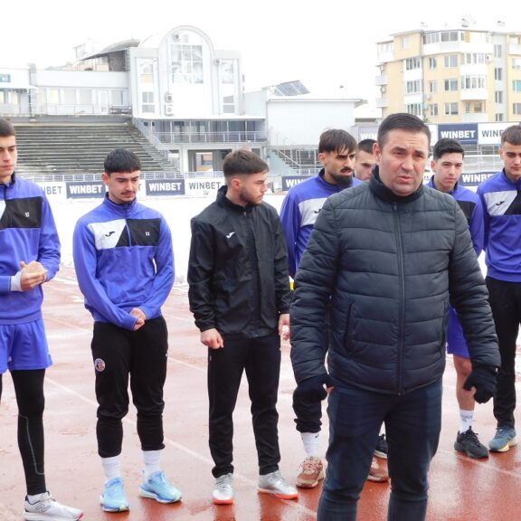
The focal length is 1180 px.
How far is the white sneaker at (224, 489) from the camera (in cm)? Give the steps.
Edge pixels: (223, 474), (223, 504)
True span across the view ~ 15.3 cm
Span in the image = 504 - 474 = 30 px
Depth = focal length * true span / span in the image = 1180 * 15.3 / 30 = 601.8 cm
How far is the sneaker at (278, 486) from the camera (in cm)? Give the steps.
Edge pixels: (258, 481), (298, 495)
True span across the view ~ 21.8 cm
Span in the image = sqrt((298 - 258)**2 + (495 - 481)**2) = 42 px
Depth = focal length * true span / span in the image = 1180 * 21.8 / 42 = 612.5 cm
